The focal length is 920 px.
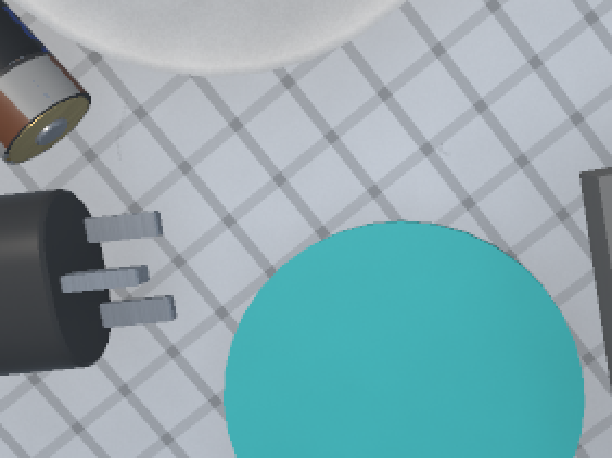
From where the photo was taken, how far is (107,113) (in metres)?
0.252

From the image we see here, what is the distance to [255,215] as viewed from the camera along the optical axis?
0.247 metres

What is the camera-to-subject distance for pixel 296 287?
9.56 inches

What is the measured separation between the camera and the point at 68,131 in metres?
0.252

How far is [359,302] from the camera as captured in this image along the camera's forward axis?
24.0 centimetres

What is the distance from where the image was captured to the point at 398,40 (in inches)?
9.32

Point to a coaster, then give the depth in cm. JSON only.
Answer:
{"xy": [404, 396], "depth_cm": 24.0}
